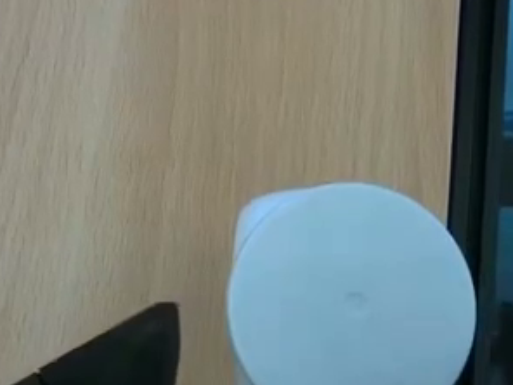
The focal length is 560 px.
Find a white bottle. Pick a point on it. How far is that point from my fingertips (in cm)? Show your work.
Where the fingertips would meet: pixel (335, 333), depth ≈ 11.0 cm
White bottle: pixel (350, 311), depth ≈ 8.5 cm
Ahead = object depth - fingertip depth = 8.5 - 11.0 = -2.5 cm
Right of the fingertips ≈ 0.0 cm
Down from the fingertips ≈ -0.8 cm
Total distance = sqrt(ahead^2 + right^2 + down^2) = sqrt((-2.5)^2 + 0.0^2 + (-0.8)^2) = 2.6 cm
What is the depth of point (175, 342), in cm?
10.8
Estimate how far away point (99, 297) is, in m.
0.17
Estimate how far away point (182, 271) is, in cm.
17.2
